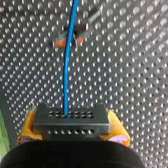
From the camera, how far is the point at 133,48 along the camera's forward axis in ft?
1.192

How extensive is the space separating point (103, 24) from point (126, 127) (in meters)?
0.214

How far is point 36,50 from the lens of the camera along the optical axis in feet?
1.349

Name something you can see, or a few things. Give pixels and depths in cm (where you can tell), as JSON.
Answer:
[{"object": "desk", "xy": [145, 70], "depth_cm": 37.7}, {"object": "orange-tipped clip", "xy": [80, 40], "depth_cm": 37.8}, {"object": "metal connector", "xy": [72, 130], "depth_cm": 10.9}, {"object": "blue cable", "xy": [66, 78]}]

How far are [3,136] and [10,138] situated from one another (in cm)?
2.2

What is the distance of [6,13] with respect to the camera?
39.0cm

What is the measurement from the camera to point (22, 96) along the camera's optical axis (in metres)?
0.476

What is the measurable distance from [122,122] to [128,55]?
143 mm

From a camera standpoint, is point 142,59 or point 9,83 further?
point 9,83

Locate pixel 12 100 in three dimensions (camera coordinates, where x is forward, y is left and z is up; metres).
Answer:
(0.491, 0.171, -0.039)

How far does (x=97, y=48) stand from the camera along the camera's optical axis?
0.378 meters

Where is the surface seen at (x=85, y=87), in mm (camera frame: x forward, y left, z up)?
(421, -3, -8)

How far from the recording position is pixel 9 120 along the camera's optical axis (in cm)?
52.8

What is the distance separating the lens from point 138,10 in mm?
334

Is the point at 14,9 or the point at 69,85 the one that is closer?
the point at 14,9

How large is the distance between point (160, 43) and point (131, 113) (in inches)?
5.72

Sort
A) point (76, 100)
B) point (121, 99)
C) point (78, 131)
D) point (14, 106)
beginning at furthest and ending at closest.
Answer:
point (14, 106) > point (76, 100) > point (121, 99) > point (78, 131)

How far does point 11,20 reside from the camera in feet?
1.296
